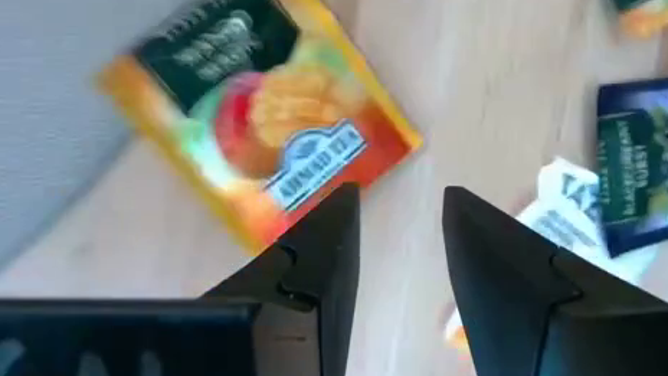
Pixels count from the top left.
(1) How much does the wrist need to advance for the fingertips to be even with the orange mango tea packet located at [248, 88]? Answer in meters. Roughly is fine.
Solution: I'd say 0.04 m.
(2) Going by the picture from the wrist, should the gripper shift up or shift down to point at the orange mango tea packet located at [248, 88]?
Solution: Needs to go up.
(3) Say whether the arm needs to shift left or right to align with the orange mango tea packet located at [248, 88].
Solution: From what I can see, left.
